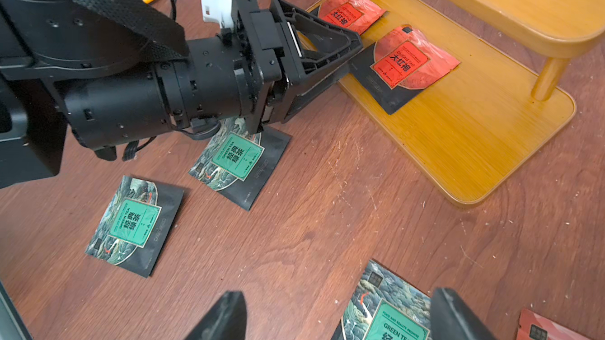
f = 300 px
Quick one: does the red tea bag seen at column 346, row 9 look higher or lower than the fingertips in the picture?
higher
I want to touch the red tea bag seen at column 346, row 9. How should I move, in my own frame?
0.6 cm to the right; 4.9 cm up; 33.8 cm forward
